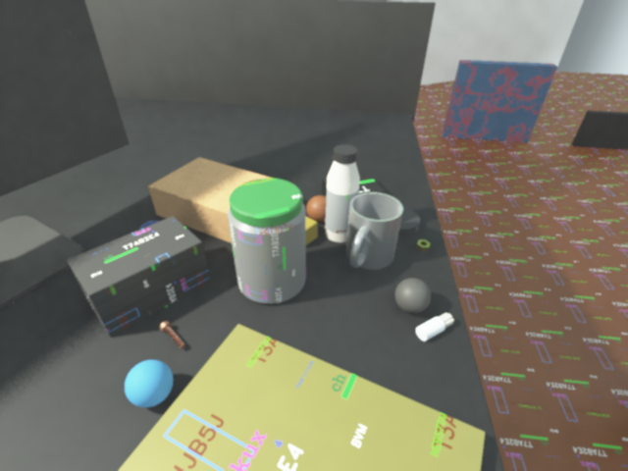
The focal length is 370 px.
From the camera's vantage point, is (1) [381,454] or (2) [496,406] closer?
(1) [381,454]

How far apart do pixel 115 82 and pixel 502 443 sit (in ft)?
4.744

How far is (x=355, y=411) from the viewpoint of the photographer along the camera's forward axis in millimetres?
322

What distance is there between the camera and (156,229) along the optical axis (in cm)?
44.0

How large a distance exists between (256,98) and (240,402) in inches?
32.69

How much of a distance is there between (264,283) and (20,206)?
46.4 centimetres

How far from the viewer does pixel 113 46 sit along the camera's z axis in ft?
3.076

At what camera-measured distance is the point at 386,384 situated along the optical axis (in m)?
0.359

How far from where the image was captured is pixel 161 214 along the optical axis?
1.872ft

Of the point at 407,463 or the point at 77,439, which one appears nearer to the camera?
the point at 407,463

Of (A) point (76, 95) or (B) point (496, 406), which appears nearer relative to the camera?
(A) point (76, 95)

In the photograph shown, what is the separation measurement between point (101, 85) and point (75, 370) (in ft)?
1.239

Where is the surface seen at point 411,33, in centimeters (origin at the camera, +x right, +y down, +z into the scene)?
(22.3, -46.1, 84.5)

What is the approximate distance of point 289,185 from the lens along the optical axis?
40.5 cm

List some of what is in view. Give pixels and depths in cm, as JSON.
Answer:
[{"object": "bottle", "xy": [340, 191], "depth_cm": 48.0}, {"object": "box", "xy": [140, 273], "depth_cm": 38.5}, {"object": "bolt", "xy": [172, 334], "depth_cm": 39.1}, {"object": "ball", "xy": [412, 295], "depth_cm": 40.5}]

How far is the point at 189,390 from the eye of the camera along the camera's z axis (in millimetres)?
335

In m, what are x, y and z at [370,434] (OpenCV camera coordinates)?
(0.047, 0.165, 0.307)

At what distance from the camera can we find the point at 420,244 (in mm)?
516
